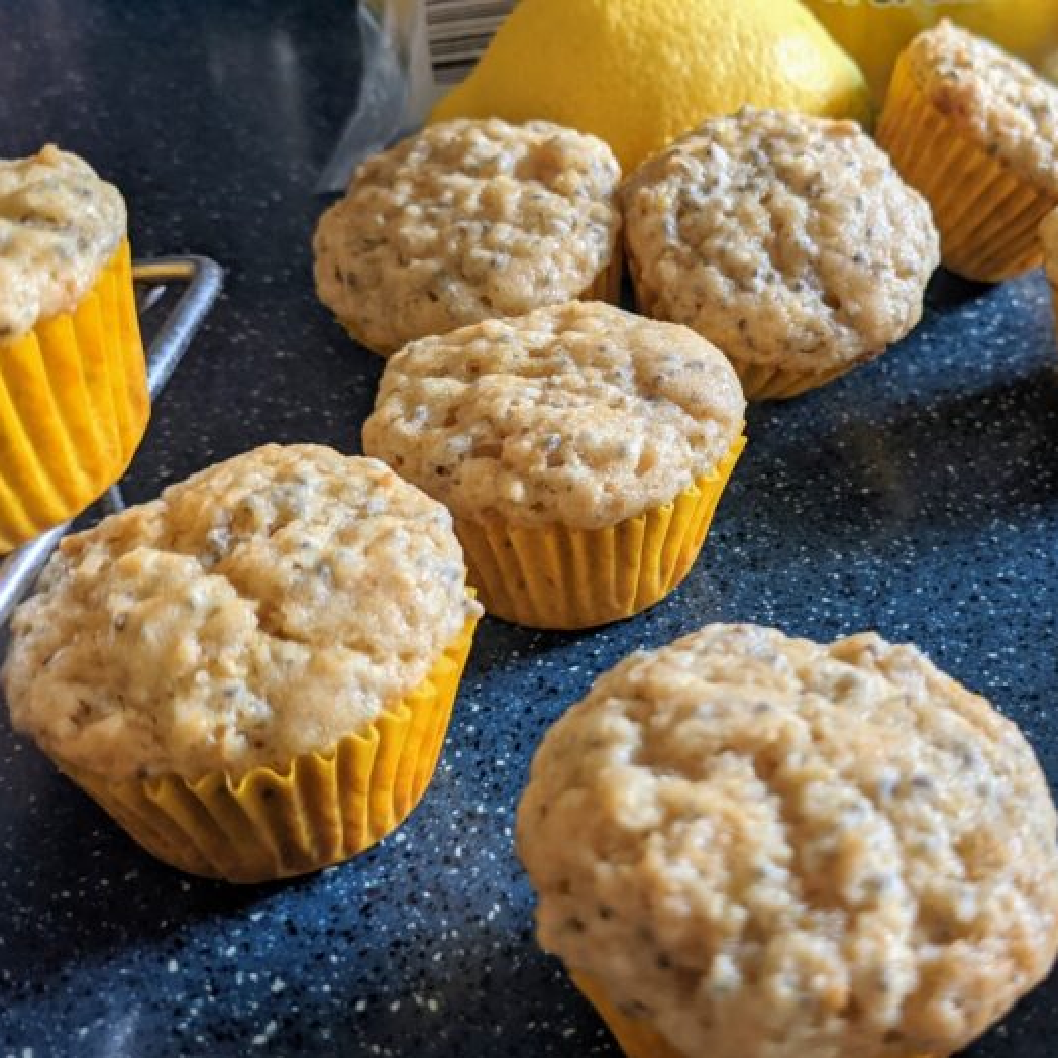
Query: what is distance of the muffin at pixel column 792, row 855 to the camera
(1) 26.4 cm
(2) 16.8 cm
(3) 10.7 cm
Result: (1)
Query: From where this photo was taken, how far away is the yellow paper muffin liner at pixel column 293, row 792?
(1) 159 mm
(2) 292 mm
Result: (2)
